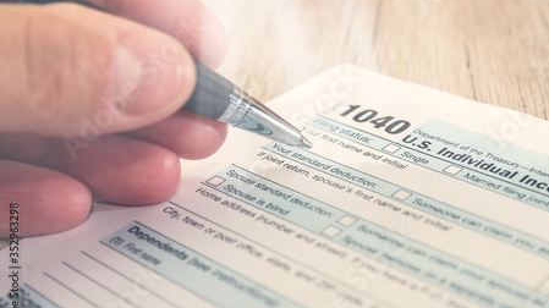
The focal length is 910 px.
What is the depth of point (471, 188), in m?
0.224
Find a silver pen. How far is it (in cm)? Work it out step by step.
Pixel: (239, 109)
Edges: (196, 86), (309, 147)
Apparent span = √((309 - 196)² + (147 - 86)²) = 128 px
Real span ≈ 3.3 cm
Distance from the camera = focal length · real span / apparent span = 910 · 3.3 / 128 = 23.5 cm
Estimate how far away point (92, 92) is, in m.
0.194
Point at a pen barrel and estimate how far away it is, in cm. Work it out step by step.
Pixel: (210, 94)
Edges: (206, 66), (213, 119)
Apparent span = √((213 - 206)² + (119 - 66)²) = 53 px
Real span ≈ 1.3 cm
Distance from the camera = focal length · real span / apparent span = 910 · 1.3 / 53 = 22.3 cm
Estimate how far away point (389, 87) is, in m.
0.273
